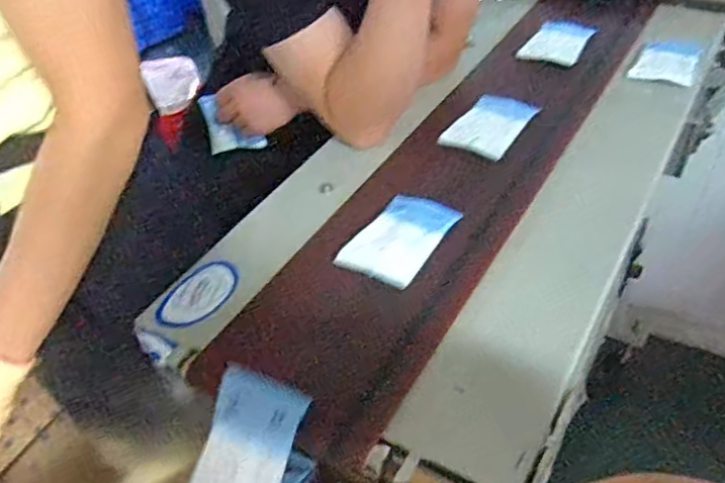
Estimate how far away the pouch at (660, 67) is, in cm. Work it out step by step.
Edge pixels: (630, 66), (698, 75)
Actual size ≈ 10.2 cm
Apparent size = √((698 − 630)² + (75 − 66)²) = 69 px
Focal length ≈ 600 px
Depth = focal length × actual size / apparent size = 600 × 10.2 / 69 = 88.7 cm
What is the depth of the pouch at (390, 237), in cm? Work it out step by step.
Edge pixels: (333, 263), (462, 215)
Actual size ≈ 15.2 cm
Apparent size = √((462 − 333)² + (263 − 215)²) = 138 px
Depth = focal length × actual size / apparent size = 600 × 15.2 / 138 = 66.1 cm
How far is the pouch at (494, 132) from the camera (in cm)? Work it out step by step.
Edge pixels: (437, 143), (540, 109)
Actual size ≈ 14.5 cm
Apparent size = √((540 − 437)² + (143 − 109)²) = 108 px
Depth = focal length × actual size / apparent size = 600 × 14.5 / 108 = 80.6 cm
